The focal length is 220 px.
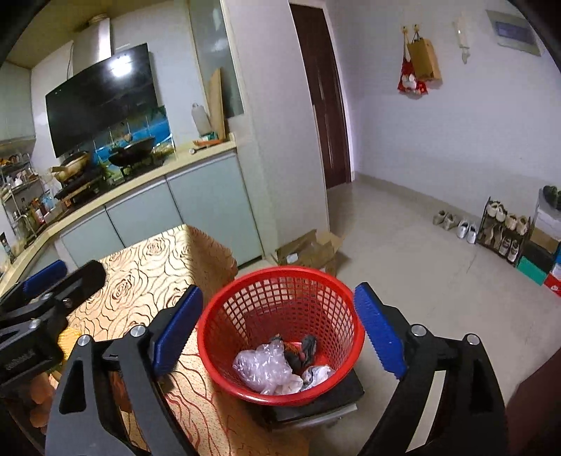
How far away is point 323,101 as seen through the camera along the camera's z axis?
1783mm

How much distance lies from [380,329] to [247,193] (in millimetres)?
1133

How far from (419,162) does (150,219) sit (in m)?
1.99

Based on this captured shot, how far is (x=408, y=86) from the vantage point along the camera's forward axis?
1.13 metres

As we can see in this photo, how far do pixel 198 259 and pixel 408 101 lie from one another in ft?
6.07

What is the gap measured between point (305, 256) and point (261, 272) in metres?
0.74

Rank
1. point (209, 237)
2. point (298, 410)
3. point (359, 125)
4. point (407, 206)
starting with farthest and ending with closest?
point (359, 125) > point (407, 206) > point (209, 237) > point (298, 410)

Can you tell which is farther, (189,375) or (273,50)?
(273,50)

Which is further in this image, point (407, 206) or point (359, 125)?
point (359, 125)

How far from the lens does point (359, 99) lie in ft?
5.63

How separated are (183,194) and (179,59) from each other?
1.07m

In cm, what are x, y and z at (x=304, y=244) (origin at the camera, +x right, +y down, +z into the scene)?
(13.7, 7.4, 112.1)

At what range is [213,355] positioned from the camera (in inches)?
8.78

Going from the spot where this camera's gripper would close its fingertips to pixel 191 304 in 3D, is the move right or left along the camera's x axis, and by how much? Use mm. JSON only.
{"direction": "left", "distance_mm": 44}

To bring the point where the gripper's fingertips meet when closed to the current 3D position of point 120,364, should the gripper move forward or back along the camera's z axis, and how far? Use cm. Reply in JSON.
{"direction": "back", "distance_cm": 8.2}

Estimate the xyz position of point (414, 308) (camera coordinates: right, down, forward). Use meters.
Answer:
(0.671, 0.387, 0.862)

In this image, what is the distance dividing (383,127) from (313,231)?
52.68 inches

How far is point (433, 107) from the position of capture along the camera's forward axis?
3.670 ft

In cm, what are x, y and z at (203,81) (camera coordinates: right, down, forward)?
(-53.7, -105.8, 120.0)

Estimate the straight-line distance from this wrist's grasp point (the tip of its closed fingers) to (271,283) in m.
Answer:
0.21

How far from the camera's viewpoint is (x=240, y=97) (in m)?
0.79

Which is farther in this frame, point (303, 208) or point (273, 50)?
point (303, 208)

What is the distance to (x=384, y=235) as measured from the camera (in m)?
1.38

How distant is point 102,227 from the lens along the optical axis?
830mm

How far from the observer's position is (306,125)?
87.4cm

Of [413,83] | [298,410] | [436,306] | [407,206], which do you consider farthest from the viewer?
[407,206]

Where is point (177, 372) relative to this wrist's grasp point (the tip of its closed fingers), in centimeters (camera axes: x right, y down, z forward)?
(-11.8, 12.9, 6.1)
